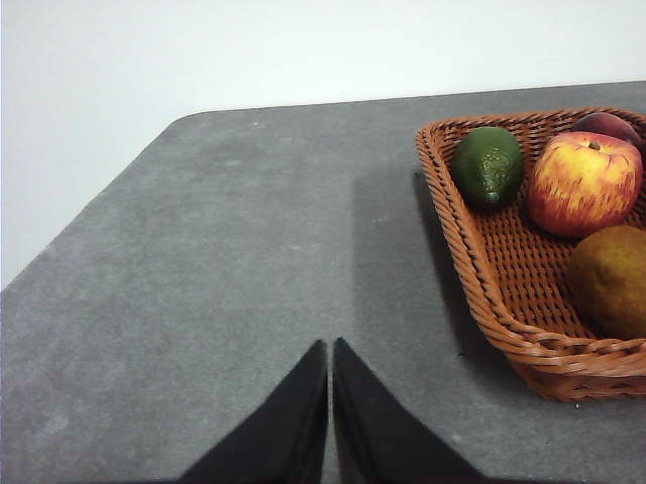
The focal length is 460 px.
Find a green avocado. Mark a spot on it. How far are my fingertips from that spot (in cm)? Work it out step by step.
Where the fingertips would meet: at (334, 352), depth ≈ 12.3 cm
Green avocado: at (487, 164), depth ≈ 34.8 cm
Ahead = object depth − fingertip depth = 34.8 − 12.3 = 22.5 cm
Right of the fingertips ≈ 11.7 cm
Down from the fingertips ≈ -8.9 cm
Distance = √(ahead² + right² + down²) = √(22.5² + 11.7² + (-8.9)²) = 26.9 cm
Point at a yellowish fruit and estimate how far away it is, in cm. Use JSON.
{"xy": [609, 281], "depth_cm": 24.3}
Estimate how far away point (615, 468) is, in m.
0.205
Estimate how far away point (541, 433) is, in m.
0.222
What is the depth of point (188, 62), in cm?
68.2
